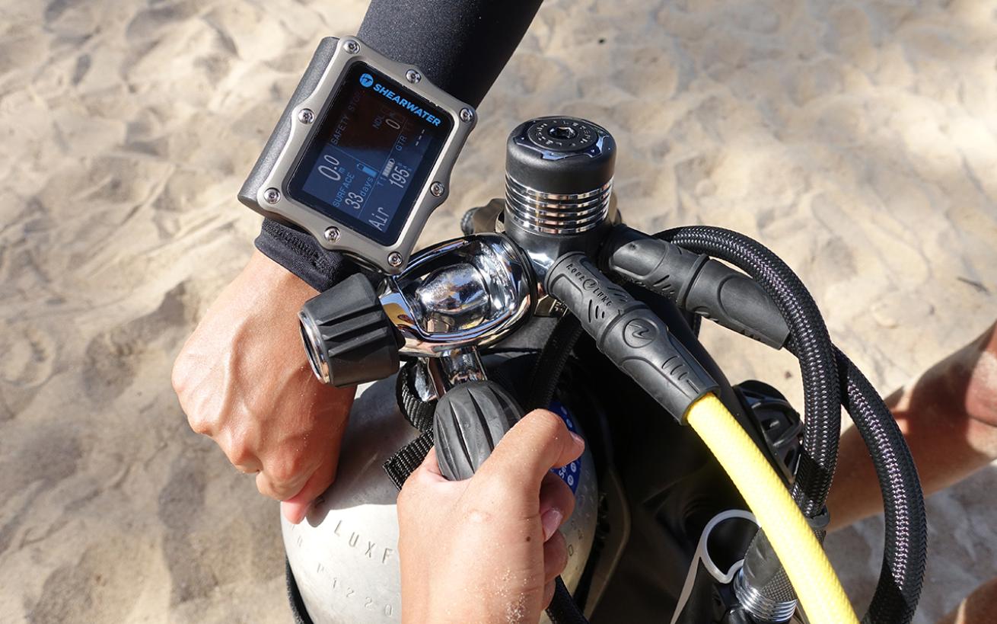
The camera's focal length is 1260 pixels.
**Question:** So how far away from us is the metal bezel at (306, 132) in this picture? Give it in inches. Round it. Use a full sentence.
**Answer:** Along the camera's viewing axis, the metal bezel at (306, 132) is 23 inches out.

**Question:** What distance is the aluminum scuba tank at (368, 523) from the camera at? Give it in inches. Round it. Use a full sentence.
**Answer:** From the look of it, the aluminum scuba tank at (368, 523) is 25 inches from the camera.

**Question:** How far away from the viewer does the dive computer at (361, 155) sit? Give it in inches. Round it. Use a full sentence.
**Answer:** The dive computer at (361, 155) appears at a camera distance of 24 inches.

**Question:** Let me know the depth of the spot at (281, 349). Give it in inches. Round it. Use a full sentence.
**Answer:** Seen from the camera, the spot at (281, 349) lies at a depth of 26 inches.

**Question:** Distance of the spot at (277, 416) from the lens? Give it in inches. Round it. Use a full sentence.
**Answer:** The distance between the lens and the spot at (277, 416) is 26 inches.

